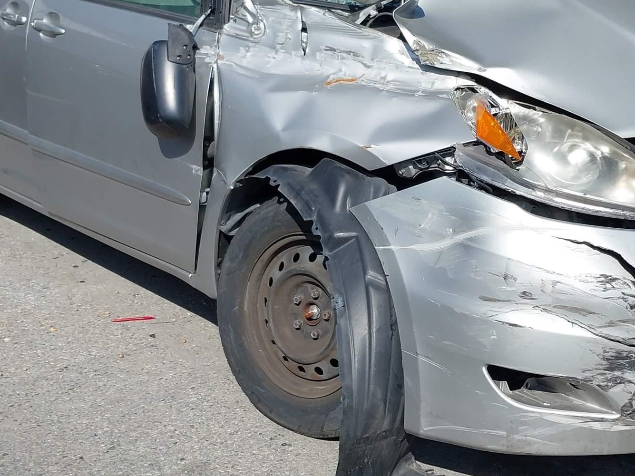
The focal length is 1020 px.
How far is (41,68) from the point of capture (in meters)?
3.83

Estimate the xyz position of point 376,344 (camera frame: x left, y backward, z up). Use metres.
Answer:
(-0.15, -2.55, -0.26)

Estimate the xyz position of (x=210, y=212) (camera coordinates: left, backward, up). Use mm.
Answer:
(321, -3154, 78)

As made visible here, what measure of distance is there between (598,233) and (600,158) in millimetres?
231

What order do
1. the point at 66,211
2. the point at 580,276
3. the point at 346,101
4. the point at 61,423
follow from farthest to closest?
1. the point at 66,211
2. the point at 61,423
3. the point at 346,101
4. the point at 580,276

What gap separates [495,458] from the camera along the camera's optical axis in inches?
117

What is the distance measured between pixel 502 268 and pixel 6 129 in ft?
8.23

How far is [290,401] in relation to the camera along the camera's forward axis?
302cm

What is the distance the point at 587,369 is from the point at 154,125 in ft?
5.13

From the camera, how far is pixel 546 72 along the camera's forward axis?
255cm

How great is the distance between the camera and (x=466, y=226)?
7.87 ft

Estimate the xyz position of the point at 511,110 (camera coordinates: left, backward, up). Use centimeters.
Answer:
(-49, -253, 32)

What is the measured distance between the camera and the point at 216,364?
3.60 meters

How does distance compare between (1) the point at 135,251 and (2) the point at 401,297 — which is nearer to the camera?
(2) the point at 401,297

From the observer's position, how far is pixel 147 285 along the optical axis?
4.36m

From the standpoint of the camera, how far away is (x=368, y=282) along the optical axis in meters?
2.56

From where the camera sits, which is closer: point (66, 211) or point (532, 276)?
point (532, 276)

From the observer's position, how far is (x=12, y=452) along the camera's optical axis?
3.10 metres

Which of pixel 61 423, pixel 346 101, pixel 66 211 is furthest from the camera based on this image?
pixel 66 211

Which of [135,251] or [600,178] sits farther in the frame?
[135,251]

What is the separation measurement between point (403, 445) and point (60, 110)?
73.9 inches

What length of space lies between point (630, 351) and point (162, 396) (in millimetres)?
1645

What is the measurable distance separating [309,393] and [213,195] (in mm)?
664
